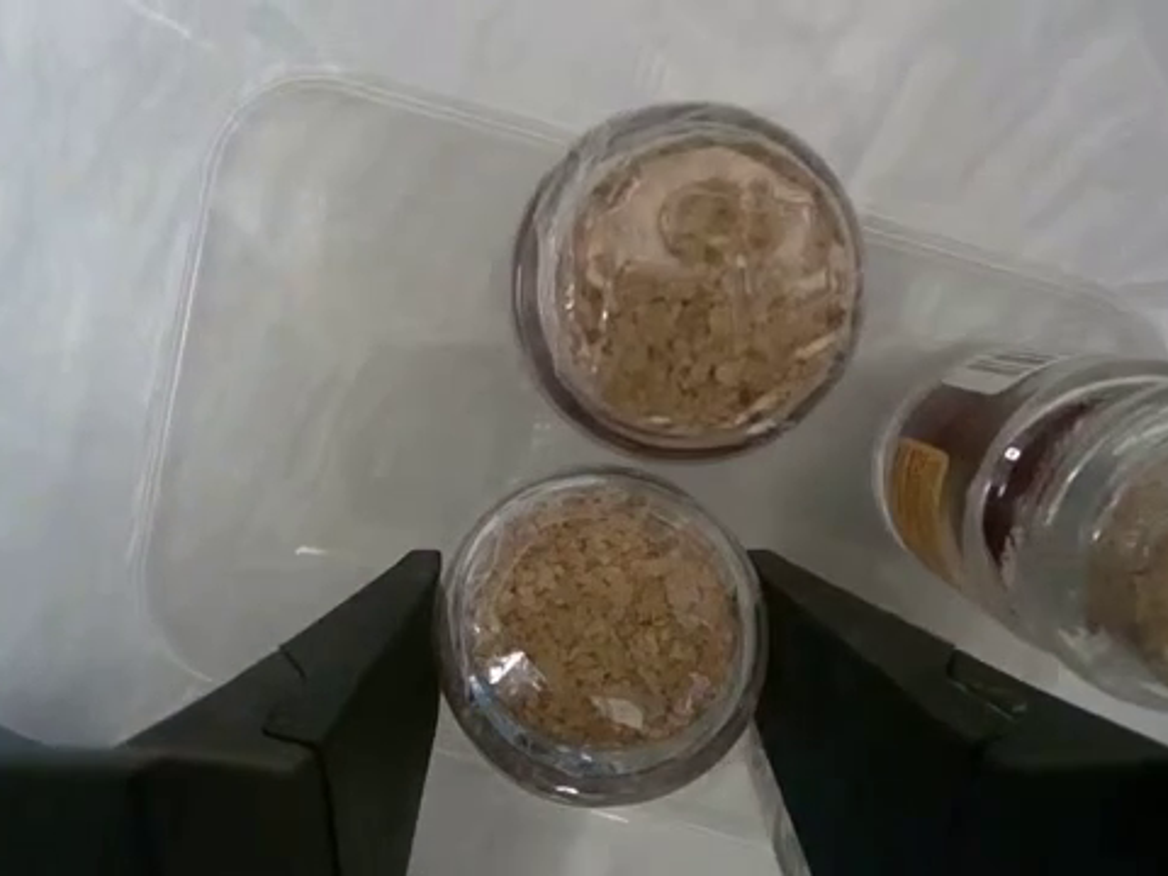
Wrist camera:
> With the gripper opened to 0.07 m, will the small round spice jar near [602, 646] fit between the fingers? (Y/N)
Y
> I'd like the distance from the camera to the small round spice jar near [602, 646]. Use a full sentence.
Relative to the camera, the small round spice jar near [602, 646] sits at a depth of 83 mm.
